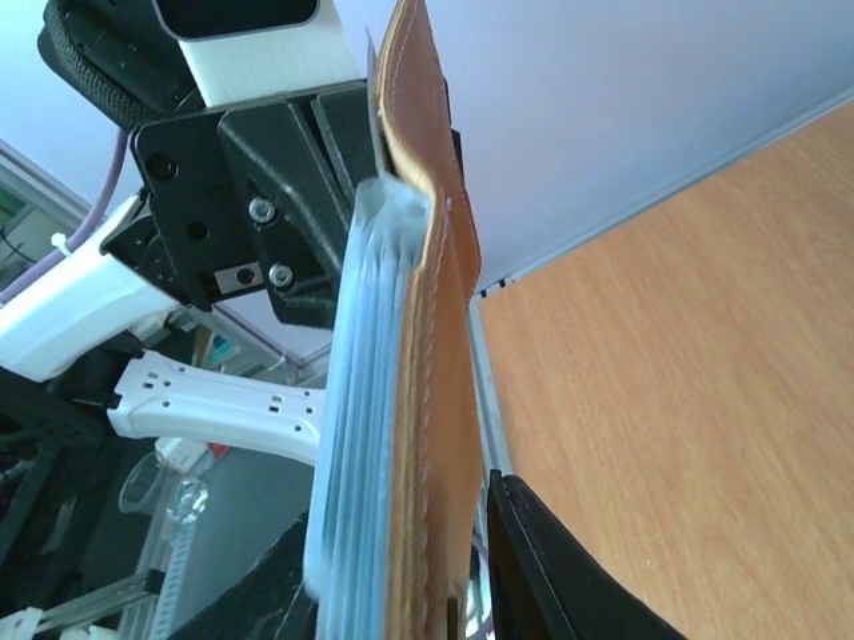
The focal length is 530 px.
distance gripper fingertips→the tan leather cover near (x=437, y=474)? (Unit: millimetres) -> My estimate: 28 millimetres.
